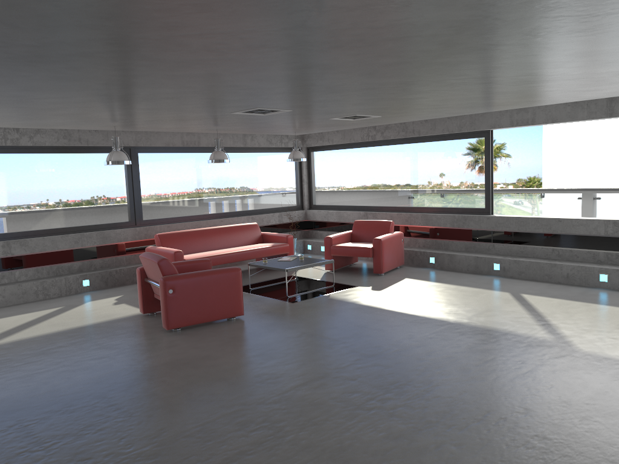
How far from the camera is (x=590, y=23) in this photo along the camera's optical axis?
3.17 m

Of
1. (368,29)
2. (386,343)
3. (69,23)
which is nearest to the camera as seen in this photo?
(69,23)

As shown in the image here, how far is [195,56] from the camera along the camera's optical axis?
361cm

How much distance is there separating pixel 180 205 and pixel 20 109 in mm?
5012

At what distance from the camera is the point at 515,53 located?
393 cm

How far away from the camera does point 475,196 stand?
32.0 feet

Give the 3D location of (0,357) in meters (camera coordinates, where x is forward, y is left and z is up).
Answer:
(5.76, 3.32, -1.35)

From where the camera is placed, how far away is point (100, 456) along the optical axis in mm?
3591

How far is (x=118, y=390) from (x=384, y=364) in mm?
2430

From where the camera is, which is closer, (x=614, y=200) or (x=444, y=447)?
(x=444, y=447)

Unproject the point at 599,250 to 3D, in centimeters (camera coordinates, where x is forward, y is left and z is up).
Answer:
(814, -440, -28)

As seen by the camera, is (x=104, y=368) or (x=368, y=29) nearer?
(x=368, y=29)

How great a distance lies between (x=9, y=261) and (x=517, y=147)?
2180 cm

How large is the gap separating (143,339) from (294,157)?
5180 mm

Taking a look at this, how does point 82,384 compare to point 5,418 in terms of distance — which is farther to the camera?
point 82,384

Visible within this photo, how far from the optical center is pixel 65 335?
651 cm

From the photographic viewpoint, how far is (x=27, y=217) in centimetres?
879

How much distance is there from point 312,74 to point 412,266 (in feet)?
20.9

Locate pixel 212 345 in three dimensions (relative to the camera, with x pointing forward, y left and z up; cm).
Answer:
(588, 106, -124)

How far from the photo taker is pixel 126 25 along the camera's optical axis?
2.82 m

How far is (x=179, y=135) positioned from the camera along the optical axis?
10.4 m

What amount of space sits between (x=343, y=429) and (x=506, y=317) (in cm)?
343

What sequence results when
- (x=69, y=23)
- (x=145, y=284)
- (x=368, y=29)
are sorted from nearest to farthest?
(x=69, y=23) → (x=368, y=29) → (x=145, y=284)
